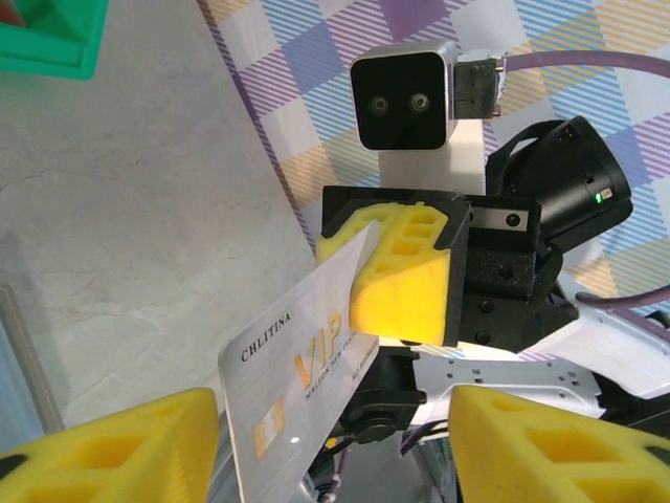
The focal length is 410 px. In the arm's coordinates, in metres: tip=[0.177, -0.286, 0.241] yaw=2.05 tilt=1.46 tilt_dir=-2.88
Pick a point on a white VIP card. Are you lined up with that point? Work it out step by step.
White VIP card: pixel (293, 388)
Going straight down, the gripper lands at: (291, 420)
Offset right in the picture ≈ -0.003 m
Offset up in the picture ≈ 0.006 m
Picture right, in the arm's axes = (cos(yaw), sin(yaw)) = (cos(2.05), sin(2.05)) = (-0.461, 0.887)
Picture up, in the arm's axes = (-sin(yaw), cos(yaw)) = (-0.887, -0.461)
Move = offset right × picture right + offset up × picture up = -0.003 × (-0.461, 0.887) + 0.006 × (-0.887, -0.461) = (-0.004, -0.005) m
New position = tip + move = (0.177, -0.286) + (-0.004, -0.005) = (0.173, -0.291) m
Length of the move = √((-0.004)² + (-0.005)²) = 0.006 m
Lined up (within 0.02 m)? 0.006 < 0.02, so yes
